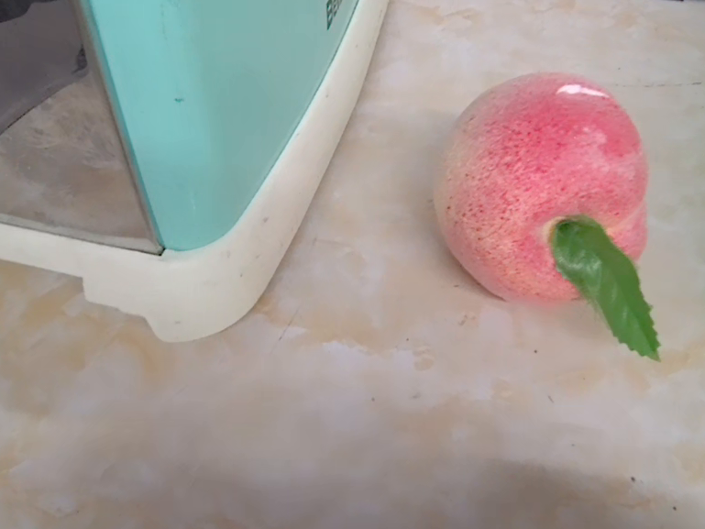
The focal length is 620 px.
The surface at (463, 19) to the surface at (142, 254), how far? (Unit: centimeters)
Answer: Around 24.1 cm.
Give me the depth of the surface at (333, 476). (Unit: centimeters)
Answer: Roughly 18.4 cm from the viewpoint.
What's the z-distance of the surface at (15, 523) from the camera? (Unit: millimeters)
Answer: That's 174 mm.
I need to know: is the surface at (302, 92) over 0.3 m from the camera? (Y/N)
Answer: N
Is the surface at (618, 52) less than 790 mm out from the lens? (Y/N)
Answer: Y
